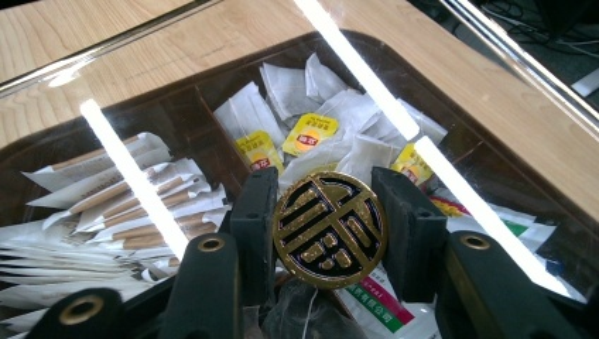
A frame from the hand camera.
### Going by depth from the camera, is the point at [298, 82] the nearer one relative to the point at [447, 283]?
A. No
B. Yes
A

### Check if the point at [428, 126] is closer to camera than the round gold-and-black knob at [328, 230].
A. Yes
B. No
B

### What depth would a depth sensor at the camera report for the point at [540, 99]?
A. 158 mm
B. 288 mm
B

### Camera distance of the point at [181, 229]?
A. 311 mm
B. 152 mm
B

### How much distance lies between the point at [181, 229] and the round gold-and-black knob at [328, 230], point to point?
A. 50 mm
B. 98 mm
C. 192 mm
D. 376 mm
B

